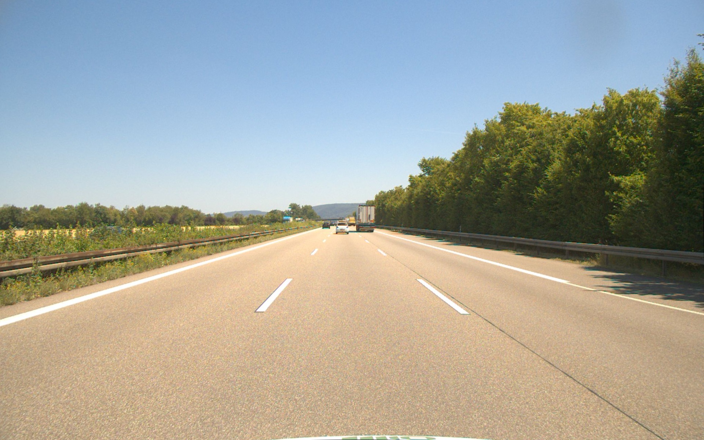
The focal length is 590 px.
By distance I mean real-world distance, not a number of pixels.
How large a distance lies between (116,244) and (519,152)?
2985cm

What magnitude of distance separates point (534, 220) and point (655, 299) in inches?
880

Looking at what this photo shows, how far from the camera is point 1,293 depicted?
11.0 meters

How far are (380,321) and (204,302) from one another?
385cm

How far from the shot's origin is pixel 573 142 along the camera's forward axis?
96.5 ft

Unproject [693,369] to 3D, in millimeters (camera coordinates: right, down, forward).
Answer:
(3570, 1552, 6291)

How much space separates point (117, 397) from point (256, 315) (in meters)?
4.56

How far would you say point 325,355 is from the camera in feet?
22.2

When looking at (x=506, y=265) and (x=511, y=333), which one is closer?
(x=511, y=333)

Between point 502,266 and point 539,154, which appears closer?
point 502,266

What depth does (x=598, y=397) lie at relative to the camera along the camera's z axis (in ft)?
17.1

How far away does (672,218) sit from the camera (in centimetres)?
1963

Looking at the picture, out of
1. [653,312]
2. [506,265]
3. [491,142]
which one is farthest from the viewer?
[491,142]

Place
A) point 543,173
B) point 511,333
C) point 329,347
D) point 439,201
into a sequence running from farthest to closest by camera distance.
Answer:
point 439,201 → point 543,173 → point 511,333 → point 329,347

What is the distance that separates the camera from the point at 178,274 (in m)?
17.1

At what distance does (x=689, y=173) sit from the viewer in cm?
1887

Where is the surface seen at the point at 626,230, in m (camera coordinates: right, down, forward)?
(10.57, 0.52, 23.29)

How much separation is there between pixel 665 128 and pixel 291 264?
13766mm

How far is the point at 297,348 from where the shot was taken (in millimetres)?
7200

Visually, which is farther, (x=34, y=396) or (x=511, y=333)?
(x=511, y=333)

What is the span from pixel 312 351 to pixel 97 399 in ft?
8.73

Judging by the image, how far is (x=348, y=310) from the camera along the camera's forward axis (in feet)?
33.7

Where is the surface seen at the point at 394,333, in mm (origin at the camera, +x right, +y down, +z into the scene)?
(504, 1529, 8134)
